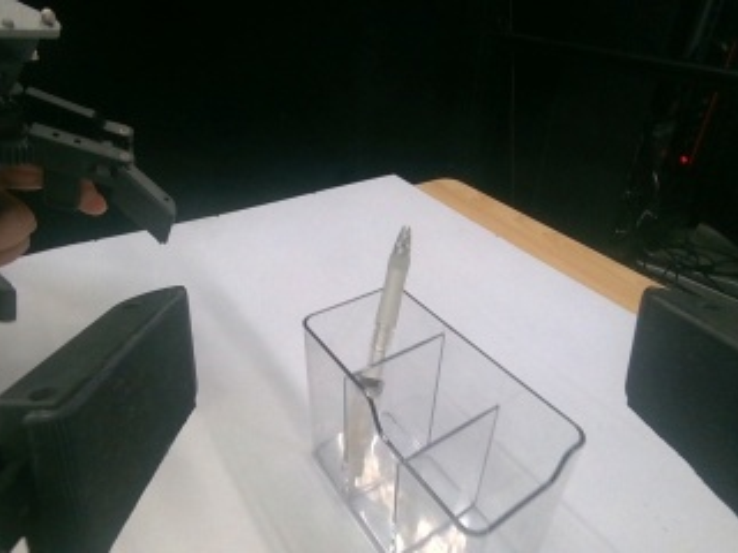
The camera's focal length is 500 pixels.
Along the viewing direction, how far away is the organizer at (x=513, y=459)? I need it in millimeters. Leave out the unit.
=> 235
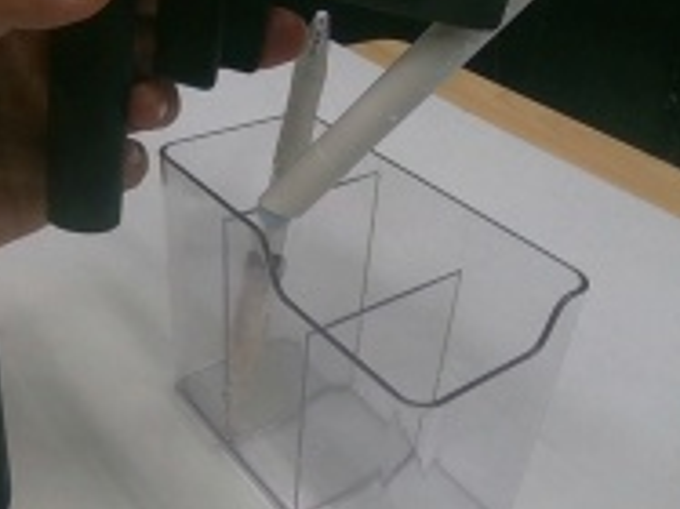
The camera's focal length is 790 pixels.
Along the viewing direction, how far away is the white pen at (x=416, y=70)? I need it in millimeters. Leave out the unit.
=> 196
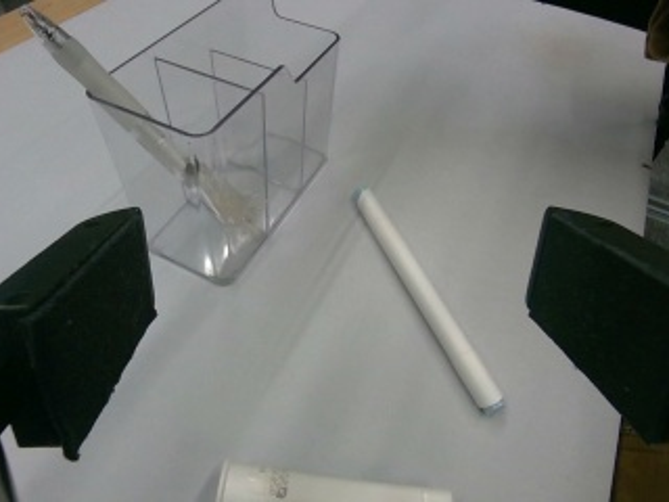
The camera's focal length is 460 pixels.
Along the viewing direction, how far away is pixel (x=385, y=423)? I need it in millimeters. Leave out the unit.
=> 209
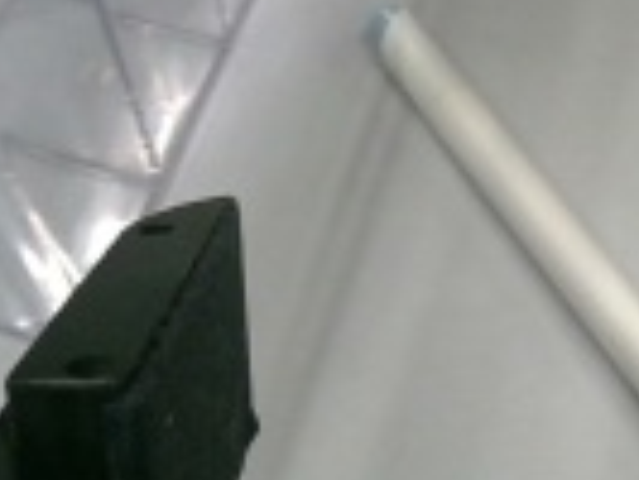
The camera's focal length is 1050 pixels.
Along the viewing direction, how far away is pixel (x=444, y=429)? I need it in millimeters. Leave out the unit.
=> 209
